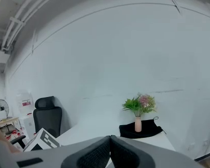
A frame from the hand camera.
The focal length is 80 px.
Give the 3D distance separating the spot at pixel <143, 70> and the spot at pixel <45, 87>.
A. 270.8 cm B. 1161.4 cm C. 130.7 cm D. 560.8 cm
C
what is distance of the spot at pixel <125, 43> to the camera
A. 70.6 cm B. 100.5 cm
A
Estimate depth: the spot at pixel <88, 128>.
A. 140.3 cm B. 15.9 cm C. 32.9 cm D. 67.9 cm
D
